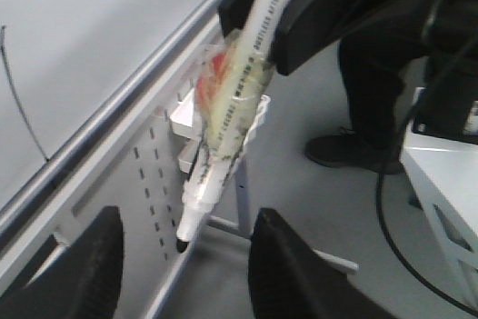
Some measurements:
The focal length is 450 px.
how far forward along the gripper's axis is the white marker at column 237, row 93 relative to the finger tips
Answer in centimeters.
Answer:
5.0 cm.
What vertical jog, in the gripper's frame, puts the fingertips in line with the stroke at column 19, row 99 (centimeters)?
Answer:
Down: 5.3 cm.
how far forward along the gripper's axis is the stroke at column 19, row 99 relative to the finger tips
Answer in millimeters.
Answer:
267 mm.
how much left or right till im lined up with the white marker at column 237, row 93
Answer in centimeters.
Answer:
Right: 1.8 cm.
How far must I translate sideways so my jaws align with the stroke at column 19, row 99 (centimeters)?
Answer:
Left: 13.9 cm.
